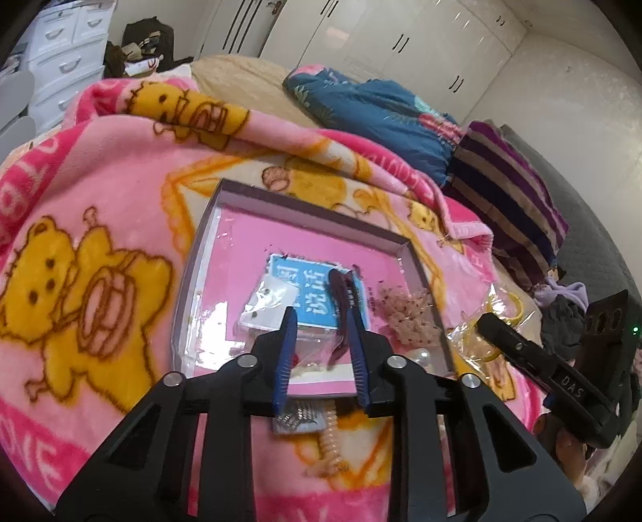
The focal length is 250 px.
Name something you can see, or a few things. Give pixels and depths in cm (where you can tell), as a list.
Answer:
- peach spiral hair tie (331, 442)
- striped pillow (510, 185): 55.0 cm
- white earring card (267, 301): 22.7 cm
- glittery bow (409, 317): 29.1 cm
- black hair clip (339, 287): 27.2 cm
- blue card (309, 297): 26.7 cm

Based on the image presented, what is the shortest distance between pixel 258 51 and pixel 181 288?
3.11m

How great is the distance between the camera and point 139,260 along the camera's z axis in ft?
0.65

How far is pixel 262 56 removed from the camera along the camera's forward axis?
1.80 metres

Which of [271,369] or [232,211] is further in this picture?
[232,211]

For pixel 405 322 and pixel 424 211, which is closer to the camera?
pixel 405 322

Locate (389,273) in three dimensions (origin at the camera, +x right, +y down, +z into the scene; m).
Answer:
(0.104, 0.026, 0.366)

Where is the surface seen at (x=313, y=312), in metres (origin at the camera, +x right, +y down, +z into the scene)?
(-0.007, 0.060, 0.258)

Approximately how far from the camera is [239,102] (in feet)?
1.83

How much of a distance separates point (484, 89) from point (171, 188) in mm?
3250

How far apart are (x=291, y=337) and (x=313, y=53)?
104.05 inches

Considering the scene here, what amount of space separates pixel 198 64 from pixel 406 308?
3.652ft

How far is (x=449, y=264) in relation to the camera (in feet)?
1.55

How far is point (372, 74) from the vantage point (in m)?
1.99

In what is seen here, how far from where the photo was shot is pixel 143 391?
134 mm

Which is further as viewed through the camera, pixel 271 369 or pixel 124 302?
pixel 124 302

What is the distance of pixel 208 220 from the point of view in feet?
0.81

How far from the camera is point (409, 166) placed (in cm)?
54.5
